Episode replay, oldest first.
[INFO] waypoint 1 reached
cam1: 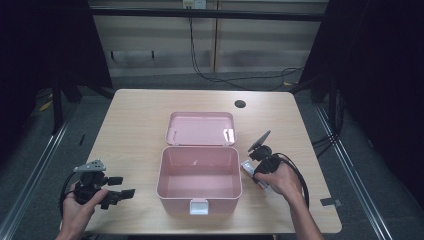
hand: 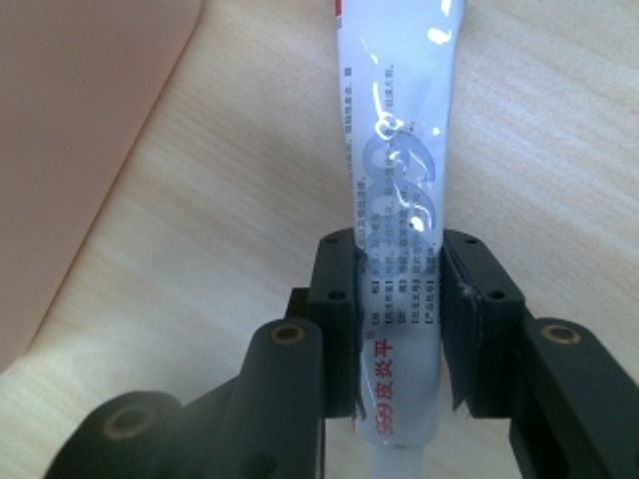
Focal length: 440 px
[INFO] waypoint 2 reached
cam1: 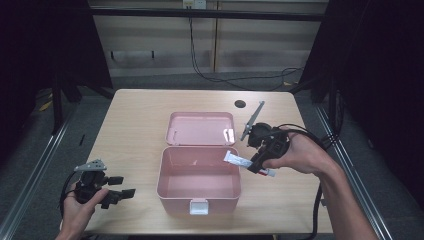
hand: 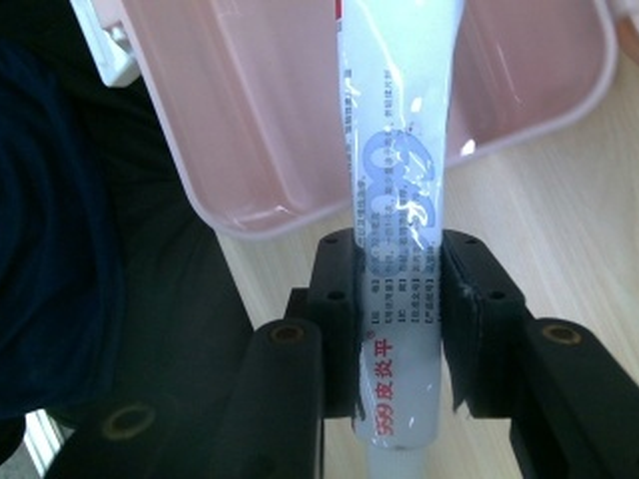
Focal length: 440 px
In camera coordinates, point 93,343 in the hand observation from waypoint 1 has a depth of 14.9 cm.
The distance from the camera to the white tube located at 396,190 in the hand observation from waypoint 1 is 8.9 cm.
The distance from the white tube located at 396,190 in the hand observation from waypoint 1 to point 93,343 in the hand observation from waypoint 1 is 11.7 cm.
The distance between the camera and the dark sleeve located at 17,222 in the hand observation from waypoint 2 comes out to 33.8 cm.
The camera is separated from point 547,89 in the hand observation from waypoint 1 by 11.4 cm.
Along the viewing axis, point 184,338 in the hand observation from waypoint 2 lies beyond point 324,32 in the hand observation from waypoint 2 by 8.8 cm.
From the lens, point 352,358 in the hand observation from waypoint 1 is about 7.7 cm away.
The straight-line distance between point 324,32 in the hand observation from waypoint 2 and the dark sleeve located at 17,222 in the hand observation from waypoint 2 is 26.2 cm.
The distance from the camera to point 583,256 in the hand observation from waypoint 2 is 26.5 cm.
